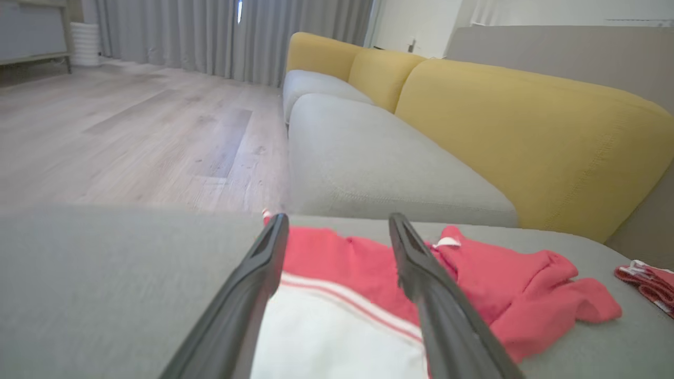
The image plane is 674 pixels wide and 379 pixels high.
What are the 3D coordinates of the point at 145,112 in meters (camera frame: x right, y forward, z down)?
(-1.172, 1.537, -0.545)

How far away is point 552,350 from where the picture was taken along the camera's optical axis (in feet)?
0.796

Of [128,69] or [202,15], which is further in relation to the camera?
[202,15]

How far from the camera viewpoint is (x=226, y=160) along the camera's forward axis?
48.94 inches

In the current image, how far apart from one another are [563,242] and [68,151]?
165.3 centimetres

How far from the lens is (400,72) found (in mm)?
1516

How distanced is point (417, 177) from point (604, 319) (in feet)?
1.372

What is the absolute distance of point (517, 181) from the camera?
0.736m

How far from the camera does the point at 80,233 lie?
24.6 centimetres

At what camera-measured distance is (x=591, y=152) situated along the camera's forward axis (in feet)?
1.912

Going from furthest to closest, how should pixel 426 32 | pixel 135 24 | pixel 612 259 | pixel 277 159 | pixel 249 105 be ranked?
pixel 135 24
pixel 249 105
pixel 426 32
pixel 277 159
pixel 612 259

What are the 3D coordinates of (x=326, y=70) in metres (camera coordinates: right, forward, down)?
(-0.106, 2.439, -1.244)

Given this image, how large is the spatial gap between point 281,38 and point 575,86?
10.006 feet

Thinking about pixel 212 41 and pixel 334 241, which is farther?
pixel 212 41

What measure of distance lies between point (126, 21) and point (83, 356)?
367.9 centimetres

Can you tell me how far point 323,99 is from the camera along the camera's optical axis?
125.0cm

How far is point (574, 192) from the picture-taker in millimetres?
618
